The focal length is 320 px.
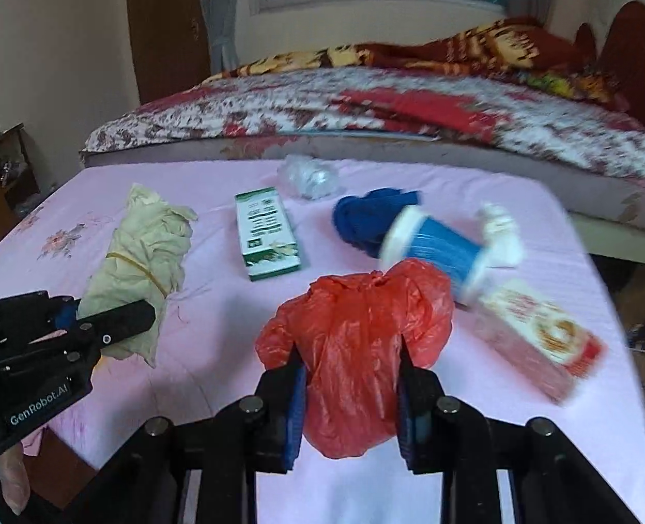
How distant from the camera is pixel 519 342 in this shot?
0.644 ft

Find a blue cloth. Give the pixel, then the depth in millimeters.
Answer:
[369,216], 304 millimeters

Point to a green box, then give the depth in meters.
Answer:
[266,234], 0.316 meters

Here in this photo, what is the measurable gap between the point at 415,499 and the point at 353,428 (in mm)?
107

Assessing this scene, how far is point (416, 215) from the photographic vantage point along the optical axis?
261 mm

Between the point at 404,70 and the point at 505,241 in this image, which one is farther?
the point at 404,70

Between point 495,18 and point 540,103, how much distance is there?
4.000ft

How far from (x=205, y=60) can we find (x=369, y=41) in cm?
115.7

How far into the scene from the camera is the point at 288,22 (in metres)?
1.598

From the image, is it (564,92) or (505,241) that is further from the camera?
(564,92)

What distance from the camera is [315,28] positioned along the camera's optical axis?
1.590 meters

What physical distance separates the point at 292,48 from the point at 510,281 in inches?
80.67

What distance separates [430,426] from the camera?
7.4 cm

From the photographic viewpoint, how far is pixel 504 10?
1202 mm

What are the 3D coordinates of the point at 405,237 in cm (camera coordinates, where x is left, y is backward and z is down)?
(-6.8, -25.3, -2.0)

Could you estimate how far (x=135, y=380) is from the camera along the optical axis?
0.232m

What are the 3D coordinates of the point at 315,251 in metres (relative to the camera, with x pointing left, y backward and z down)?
(0.008, -0.348, -0.011)

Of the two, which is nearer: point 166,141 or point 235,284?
point 235,284

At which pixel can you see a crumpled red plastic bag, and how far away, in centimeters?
(362, 345), 10.2 centimeters

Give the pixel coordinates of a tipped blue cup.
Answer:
(434, 255)

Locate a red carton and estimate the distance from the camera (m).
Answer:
[540, 335], 0.189 m

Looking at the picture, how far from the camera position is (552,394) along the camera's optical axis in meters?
0.175
